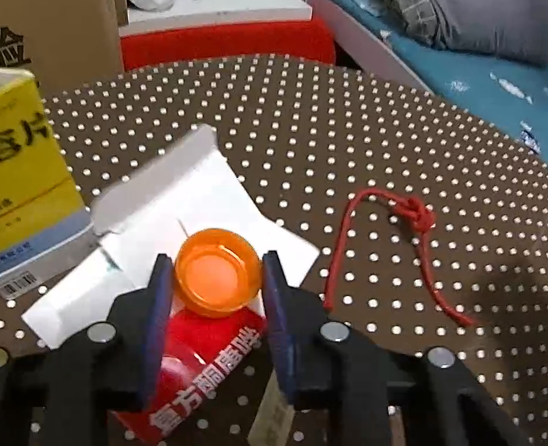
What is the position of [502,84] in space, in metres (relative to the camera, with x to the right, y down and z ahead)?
(0.755, -0.397, 0.919)

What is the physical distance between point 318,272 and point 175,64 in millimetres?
190

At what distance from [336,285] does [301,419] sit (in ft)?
0.197

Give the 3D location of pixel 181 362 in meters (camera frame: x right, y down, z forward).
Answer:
(-0.029, 0.048, 0.112)

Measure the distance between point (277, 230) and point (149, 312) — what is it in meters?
0.078

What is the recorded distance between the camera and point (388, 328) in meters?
0.148

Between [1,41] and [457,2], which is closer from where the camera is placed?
[1,41]

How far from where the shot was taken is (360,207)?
0.185m

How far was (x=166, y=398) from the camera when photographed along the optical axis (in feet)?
0.350

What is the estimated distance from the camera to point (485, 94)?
85.1 centimetres

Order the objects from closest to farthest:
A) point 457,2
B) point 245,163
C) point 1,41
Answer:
point 245,163, point 1,41, point 457,2

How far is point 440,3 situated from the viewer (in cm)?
84.5

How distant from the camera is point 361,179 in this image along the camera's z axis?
0.196 m

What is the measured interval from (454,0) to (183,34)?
2.857ft

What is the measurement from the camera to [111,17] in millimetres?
645

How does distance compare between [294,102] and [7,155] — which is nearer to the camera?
[7,155]

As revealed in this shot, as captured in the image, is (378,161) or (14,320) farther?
(378,161)

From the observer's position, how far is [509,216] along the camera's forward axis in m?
0.196

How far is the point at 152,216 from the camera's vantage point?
0.417ft

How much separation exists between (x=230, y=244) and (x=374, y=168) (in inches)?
4.52

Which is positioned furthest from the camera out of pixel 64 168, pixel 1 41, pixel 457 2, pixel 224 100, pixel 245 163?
pixel 457 2

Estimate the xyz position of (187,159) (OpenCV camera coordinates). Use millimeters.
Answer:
(-33, -24, 134)

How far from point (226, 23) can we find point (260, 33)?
118 millimetres
